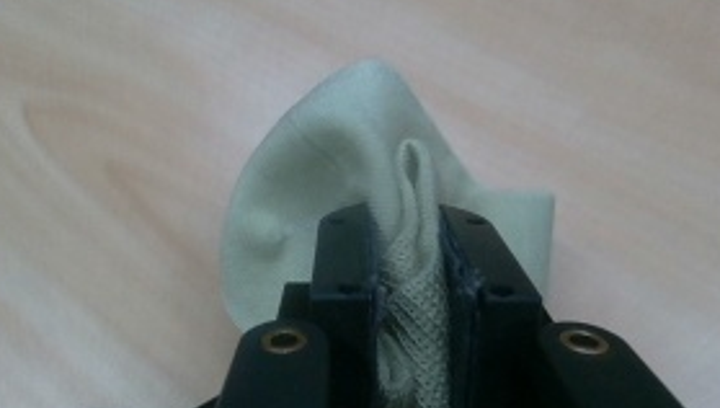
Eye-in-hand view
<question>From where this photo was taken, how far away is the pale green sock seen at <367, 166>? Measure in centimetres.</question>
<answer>9.9 cm.</answer>
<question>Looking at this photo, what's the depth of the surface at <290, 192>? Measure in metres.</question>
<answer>0.104 m.</answer>
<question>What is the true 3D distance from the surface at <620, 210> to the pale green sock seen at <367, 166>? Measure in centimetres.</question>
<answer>9.3 cm.</answer>
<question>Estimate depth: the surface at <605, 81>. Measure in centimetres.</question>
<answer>18.3 cm.</answer>
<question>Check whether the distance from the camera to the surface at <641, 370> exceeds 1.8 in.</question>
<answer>Yep.</answer>
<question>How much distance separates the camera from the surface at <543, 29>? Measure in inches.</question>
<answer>7.6 in.</answer>
